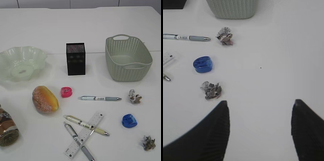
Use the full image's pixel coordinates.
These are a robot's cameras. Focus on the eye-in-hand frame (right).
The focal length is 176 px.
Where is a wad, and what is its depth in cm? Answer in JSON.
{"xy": [211, 90], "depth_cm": 36.0}
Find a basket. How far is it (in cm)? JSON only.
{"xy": [231, 2], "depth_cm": 46.7}
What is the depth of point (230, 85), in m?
0.391
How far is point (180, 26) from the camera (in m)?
0.516
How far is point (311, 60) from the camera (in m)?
0.434
